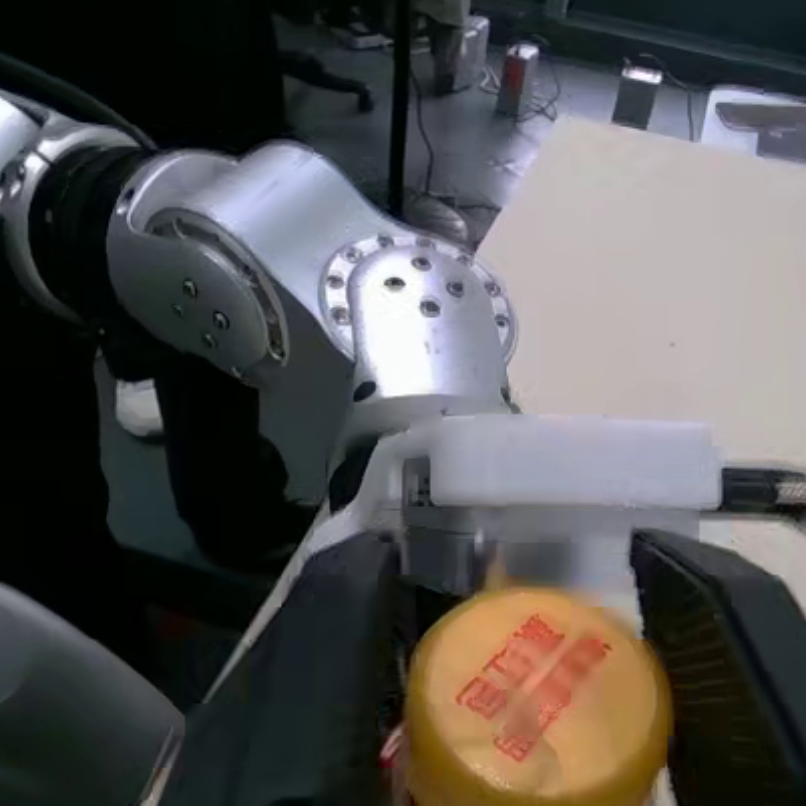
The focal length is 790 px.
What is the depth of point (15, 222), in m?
0.262
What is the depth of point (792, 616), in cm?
7.3
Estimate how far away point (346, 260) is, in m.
0.223
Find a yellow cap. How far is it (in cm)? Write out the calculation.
Pixel: (537, 700)
Edges: (409, 738), (666, 747)
Apparent size = √((666 − 409)² + (747 − 738)²) = 257 px
Actual size ≈ 2.5 cm
Depth = focal length × actual size / apparent size = 790 × 2.5 / 257 = 7.7 cm
